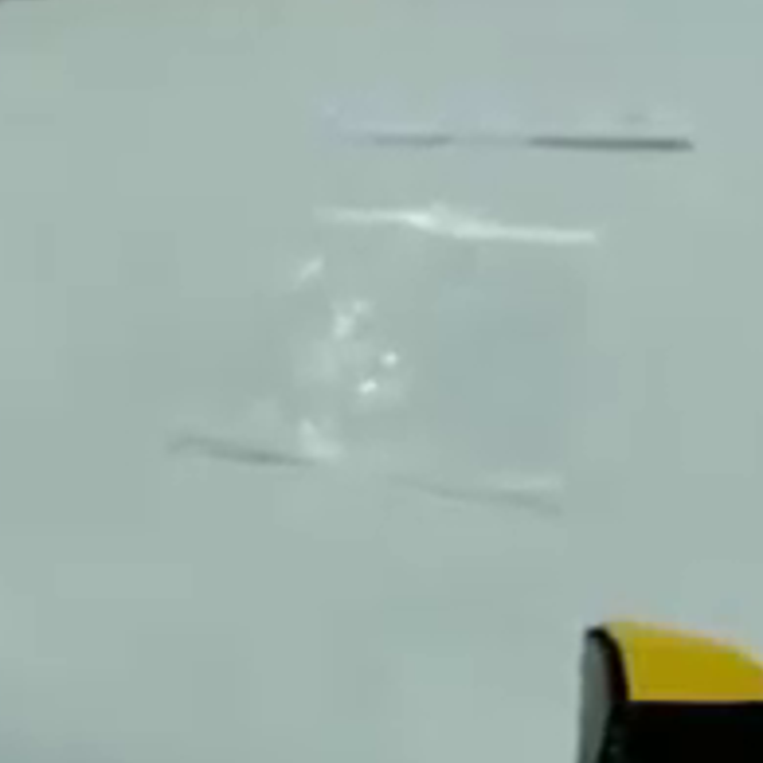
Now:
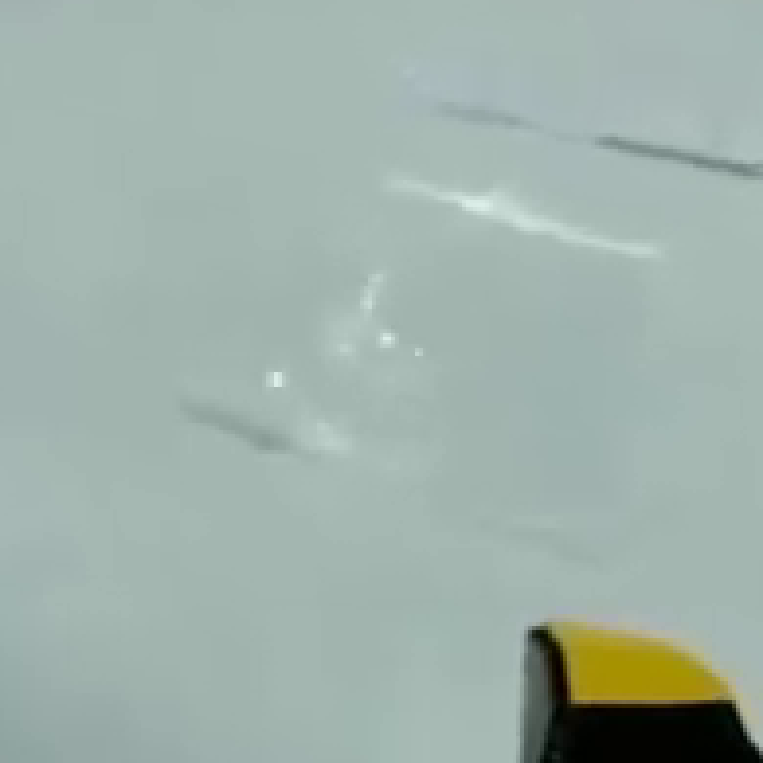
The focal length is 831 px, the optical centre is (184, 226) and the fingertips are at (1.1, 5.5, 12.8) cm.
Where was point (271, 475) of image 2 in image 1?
[260, 489]
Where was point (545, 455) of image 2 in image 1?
[516, 432]
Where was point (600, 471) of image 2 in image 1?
[571, 438]
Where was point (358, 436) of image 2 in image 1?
[340, 443]
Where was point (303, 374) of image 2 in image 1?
[276, 397]
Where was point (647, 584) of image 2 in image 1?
[637, 538]
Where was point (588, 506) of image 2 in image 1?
[564, 471]
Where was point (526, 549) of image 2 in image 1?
[511, 518]
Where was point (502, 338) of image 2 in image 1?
[461, 335]
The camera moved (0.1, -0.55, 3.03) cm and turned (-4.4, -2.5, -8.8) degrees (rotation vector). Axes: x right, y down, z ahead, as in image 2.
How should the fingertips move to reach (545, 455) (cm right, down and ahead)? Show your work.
Match in image 1: (516, 432)
Lens distortion: noticeable, but triangulation still works here
Corrected for the turn = (516, 432) rotated by (4.4, 2.5, 8.8) degrees = (521, 419)
Disparity in y = 419 − 455 = -36 px
Pixels from centre = 419 − 226 = 193 px
Depth = (focal length × move down − pixels from centre × move ahead) ÷ disparity = (831 × (-0.55) − 193 × 3.03) ÷ (-36) = (-457.05 − 584.79) ÷ (-36) = -1041.84 ÷ (-36) = 28.9 cm
Right of the camera ≈ 13.9 cm
Down from the camera ≈ 8.8 cm
From the fingertips = (right, down, depth) − fingertips = (13.9, 8.8, 28.9) − (1.1, 5.5, 12.8) = (12.8, 3.3, 16.1) cm
Between the fingers? no
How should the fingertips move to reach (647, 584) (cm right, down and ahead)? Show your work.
Match in image 1: (637, 538)
Lens distortion: too large to triangulate
Estimated depth ≈ 22.6 cm
Right of the camera ≈ 15.4 cm
Down from the camera ≈ 11.9 cm
From the fingertips = (right, down, depth) − fingertips = (15.4, 11.9, 22.6) − (1.1, 5.5, 12.8) = (14.3, 6.4, 9.8) cm
Between the fingers? no
